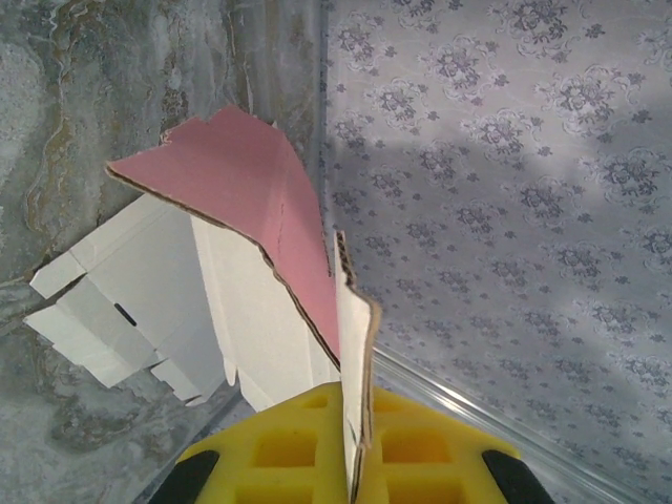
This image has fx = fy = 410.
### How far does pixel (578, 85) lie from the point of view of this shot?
Its depth is about 38.2 centimetres.

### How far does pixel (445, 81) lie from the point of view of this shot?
Its depth is about 45.1 centimetres.

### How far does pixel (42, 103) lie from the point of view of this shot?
Its depth is about 27.0 centimetres.

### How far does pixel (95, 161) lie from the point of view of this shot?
Its depth is about 31.6 centimetres.

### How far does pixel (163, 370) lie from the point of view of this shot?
Its depth is about 47.2 centimetres.

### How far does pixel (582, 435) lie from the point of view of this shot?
Its depth is about 63.6 centimetres.

